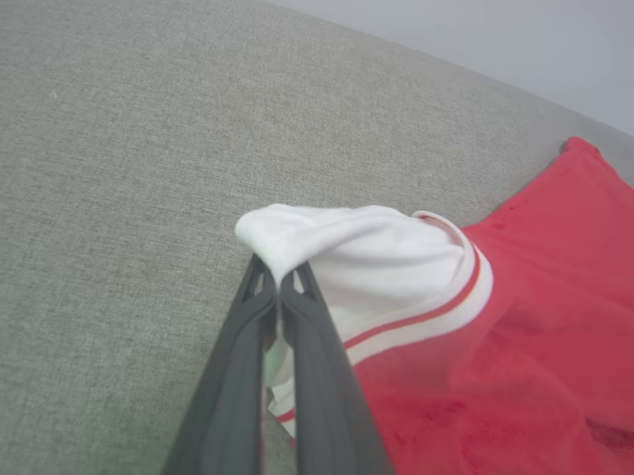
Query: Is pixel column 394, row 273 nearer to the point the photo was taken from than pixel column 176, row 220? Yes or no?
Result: yes
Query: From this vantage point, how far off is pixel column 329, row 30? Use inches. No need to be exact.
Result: 13 inches
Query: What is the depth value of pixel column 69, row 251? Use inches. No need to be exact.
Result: 6 inches
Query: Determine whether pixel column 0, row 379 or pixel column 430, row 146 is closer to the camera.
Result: pixel column 0, row 379
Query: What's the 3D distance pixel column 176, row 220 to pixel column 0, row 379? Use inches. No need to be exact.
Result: 4 inches
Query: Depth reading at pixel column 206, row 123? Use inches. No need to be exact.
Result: 8 inches
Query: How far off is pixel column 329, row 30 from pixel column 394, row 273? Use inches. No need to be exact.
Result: 12 inches
